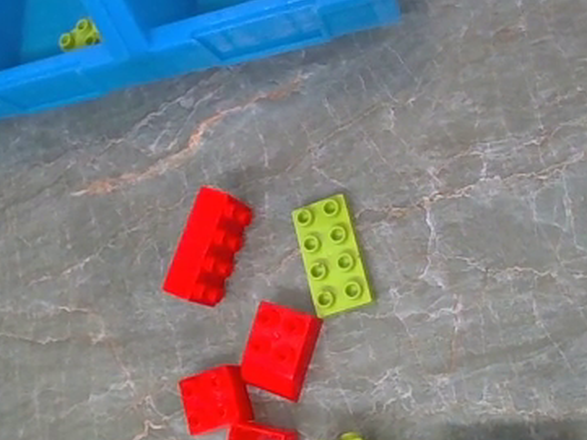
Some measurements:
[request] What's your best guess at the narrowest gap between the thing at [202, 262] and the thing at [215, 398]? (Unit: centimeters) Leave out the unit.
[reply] 3.5
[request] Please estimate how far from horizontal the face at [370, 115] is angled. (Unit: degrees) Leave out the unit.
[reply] 0
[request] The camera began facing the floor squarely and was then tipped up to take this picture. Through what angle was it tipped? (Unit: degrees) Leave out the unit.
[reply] 26
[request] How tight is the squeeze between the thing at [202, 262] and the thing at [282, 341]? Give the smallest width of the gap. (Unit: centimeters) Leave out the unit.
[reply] 2.9
